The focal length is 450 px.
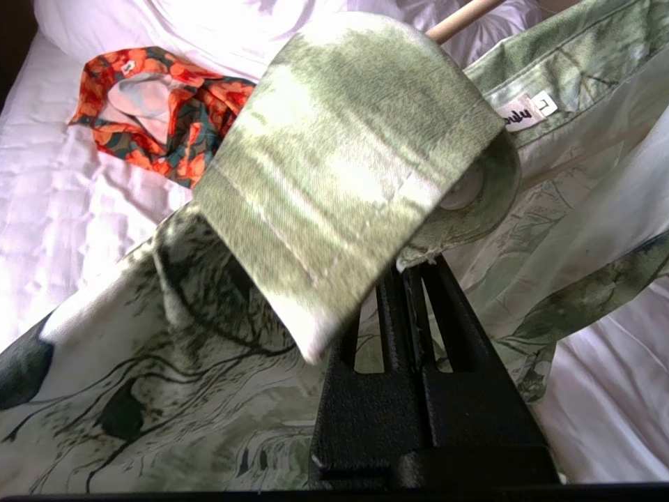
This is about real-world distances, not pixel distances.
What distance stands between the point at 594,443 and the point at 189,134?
77.3 cm

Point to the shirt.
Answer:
[352,154]

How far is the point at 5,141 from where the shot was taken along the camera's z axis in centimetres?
86.3

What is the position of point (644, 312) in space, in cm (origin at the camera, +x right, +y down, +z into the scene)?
(47.7, 9.5, 66.2)

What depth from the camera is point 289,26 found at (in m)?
0.816

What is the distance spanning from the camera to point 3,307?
64.5cm

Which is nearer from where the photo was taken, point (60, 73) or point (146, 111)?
point (146, 111)

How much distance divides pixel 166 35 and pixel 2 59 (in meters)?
1.180

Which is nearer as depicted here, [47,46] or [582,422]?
[582,422]

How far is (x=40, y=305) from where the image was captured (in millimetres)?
651

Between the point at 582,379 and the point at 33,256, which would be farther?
the point at 33,256

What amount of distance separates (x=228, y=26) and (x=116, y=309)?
2.790 ft

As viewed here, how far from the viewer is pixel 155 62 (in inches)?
33.44

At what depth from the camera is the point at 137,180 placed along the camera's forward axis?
815 millimetres

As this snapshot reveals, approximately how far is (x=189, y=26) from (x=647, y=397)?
0.972 m

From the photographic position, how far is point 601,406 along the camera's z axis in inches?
22.54

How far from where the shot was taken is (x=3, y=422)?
0.319 ft

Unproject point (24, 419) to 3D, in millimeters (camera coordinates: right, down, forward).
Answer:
(-68, 37, 99)
